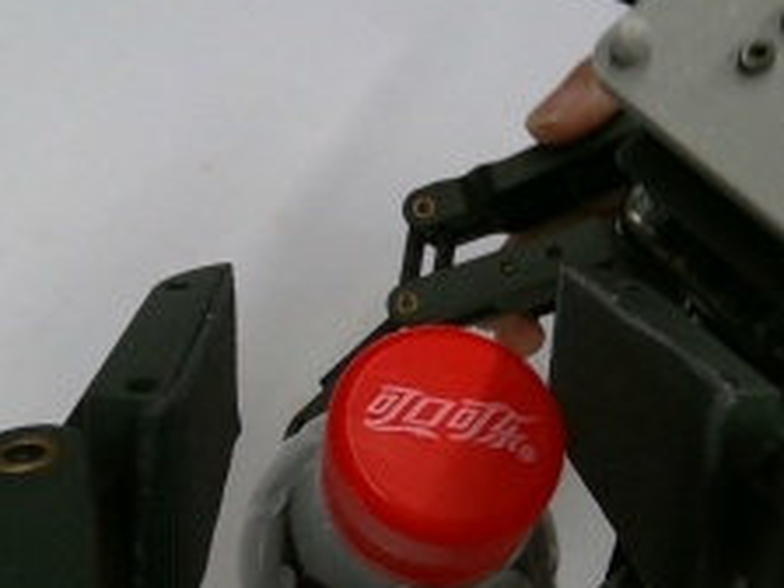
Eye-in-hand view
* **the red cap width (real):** 2.8 cm
